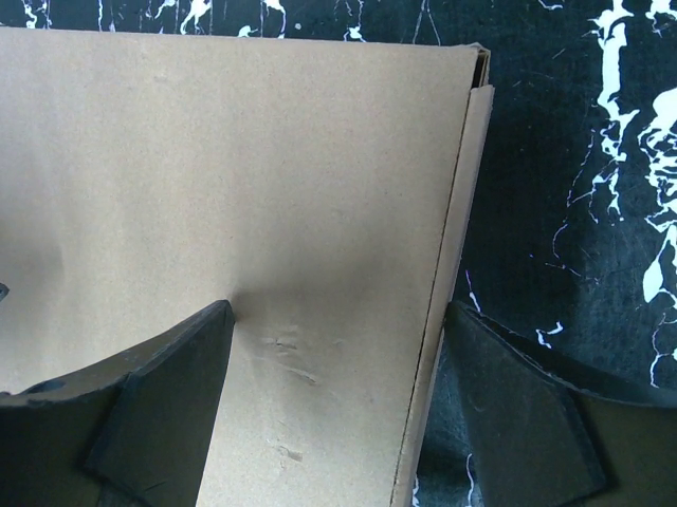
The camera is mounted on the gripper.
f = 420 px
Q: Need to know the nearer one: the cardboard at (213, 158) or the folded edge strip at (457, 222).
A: The folded edge strip.
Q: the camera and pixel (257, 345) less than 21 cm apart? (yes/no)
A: Yes.
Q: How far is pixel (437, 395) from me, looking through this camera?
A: 19.3 cm.
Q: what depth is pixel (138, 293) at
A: 16.6 cm.
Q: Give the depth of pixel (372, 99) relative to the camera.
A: 12.6 cm.
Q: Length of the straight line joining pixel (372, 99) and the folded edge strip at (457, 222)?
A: 4.5 cm.
